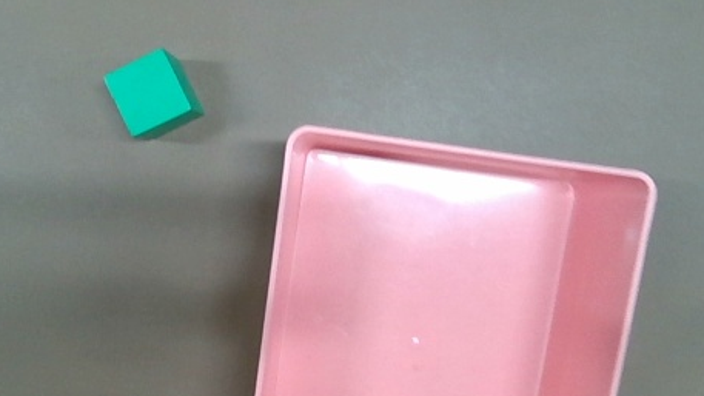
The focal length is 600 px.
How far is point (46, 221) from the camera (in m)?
0.487
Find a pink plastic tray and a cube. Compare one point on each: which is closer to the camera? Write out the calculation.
Pink plastic tray: pixel (455, 284), depth ≈ 48.9 cm
Cube: pixel (153, 94), depth ≈ 42.7 cm
Comparison: 42.7 < 48.9
Answer: cube
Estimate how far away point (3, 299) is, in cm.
49.5
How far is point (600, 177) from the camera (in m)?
0.411
